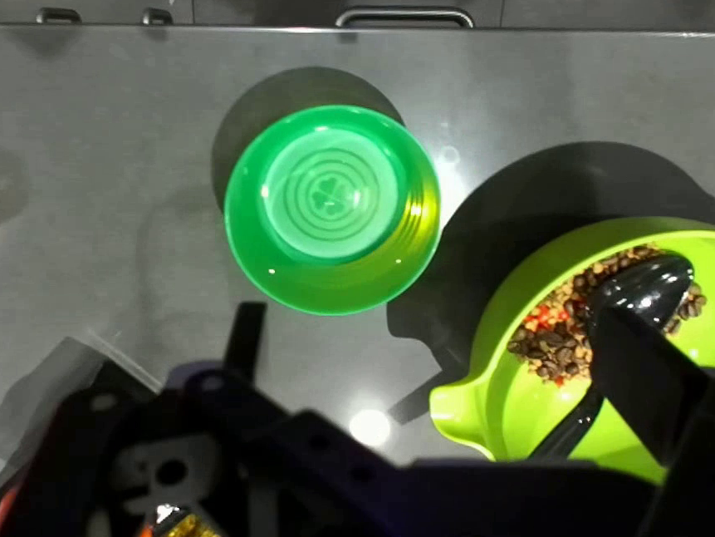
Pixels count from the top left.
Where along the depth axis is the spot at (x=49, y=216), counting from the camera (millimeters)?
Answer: 374 mm
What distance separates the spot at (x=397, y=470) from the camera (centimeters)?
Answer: 8.7 cm
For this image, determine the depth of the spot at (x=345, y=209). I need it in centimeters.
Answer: 37.8 cm
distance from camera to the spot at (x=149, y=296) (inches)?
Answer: 15.7 in
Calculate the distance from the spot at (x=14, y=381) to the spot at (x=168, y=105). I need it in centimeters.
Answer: 22.5 cm
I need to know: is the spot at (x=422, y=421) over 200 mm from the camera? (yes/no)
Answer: yes
